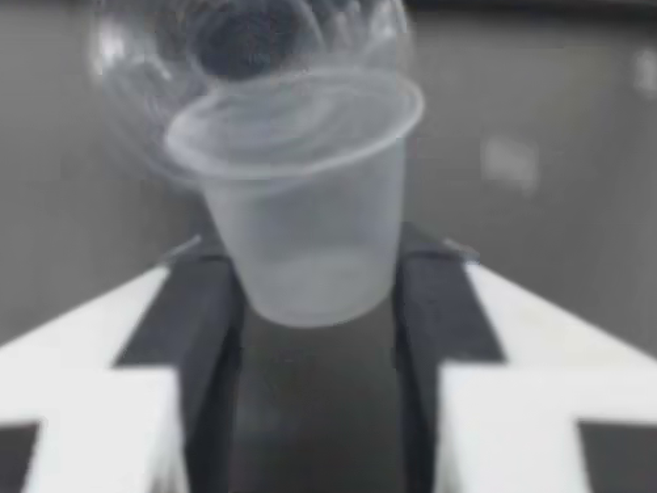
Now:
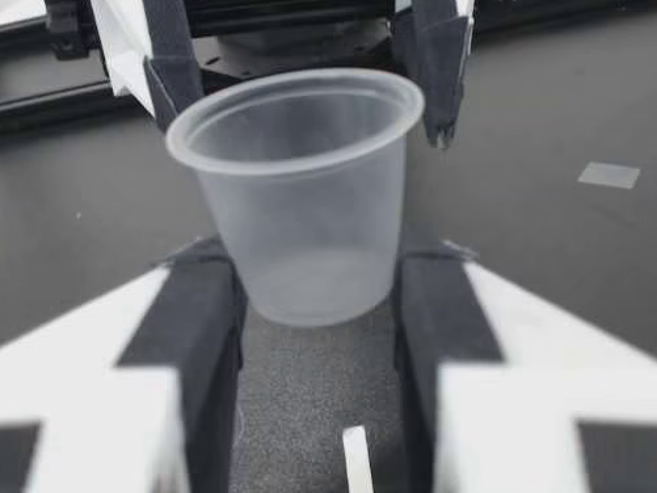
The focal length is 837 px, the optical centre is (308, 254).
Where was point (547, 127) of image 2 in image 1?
[459, 112]
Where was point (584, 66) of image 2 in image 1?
[502, 61]
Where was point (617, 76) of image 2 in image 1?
[532, 79]
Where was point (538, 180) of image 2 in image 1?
[443, 161]
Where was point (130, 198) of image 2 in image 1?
out of view
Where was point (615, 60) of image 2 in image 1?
[533, 64]
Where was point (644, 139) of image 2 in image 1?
[551, 146]
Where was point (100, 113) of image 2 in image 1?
out of view
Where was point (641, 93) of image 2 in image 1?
[554, 102]
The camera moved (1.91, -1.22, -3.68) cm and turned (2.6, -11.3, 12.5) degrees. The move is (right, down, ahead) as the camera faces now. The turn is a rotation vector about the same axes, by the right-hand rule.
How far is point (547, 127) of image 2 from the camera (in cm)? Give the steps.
In image 1: (459, 112)
Lens distortion: small
With the camera's turn undone = (459, 112) rotated by (-2.6, 11.3, -12.5) degrees = (602, 95)
Shift in x = 602 - 547 = 55 px
Pixels from centre = 602 - 308 = 294 px
Depth = (focal length * move right - pixels from centre * move ahead) / shift = (837 * 1.91 - 294 * (-3.68)) / 55 = (1598.67 - (-1081.92)) / 55 = 2680.59 / 55 = 48.7 cm
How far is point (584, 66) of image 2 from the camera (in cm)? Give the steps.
In image 1: (502, 61)
Lens distortion: small
With the camera's turn undone = (502, 61) rotated by (-2.6, 11.3, -12.5) degrees = (636, 32)
Shift in x = 636 - 584 = 52 px
Pixels from centre = 636 - 308 = 328 px
Depth = (focal length * move right - pixels from centre * move ahead) / shift = (837 * 1.91 - 328 * (-3.68)) / 52 = (1598.67 - (-1207.04)) / 52 = 2805.71 / 52 = 54.0 cm
